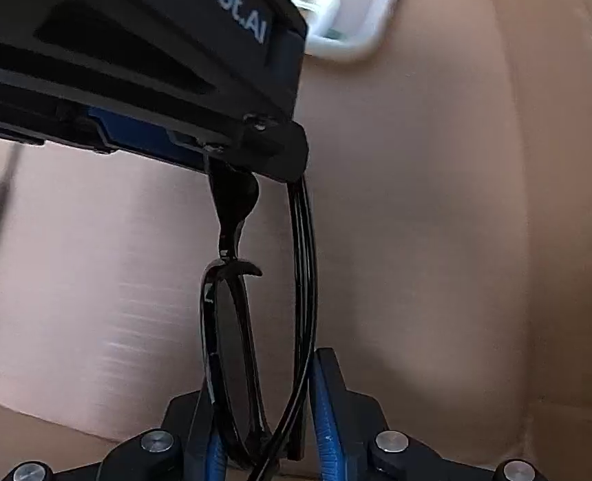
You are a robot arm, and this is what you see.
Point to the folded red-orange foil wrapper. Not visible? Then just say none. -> none
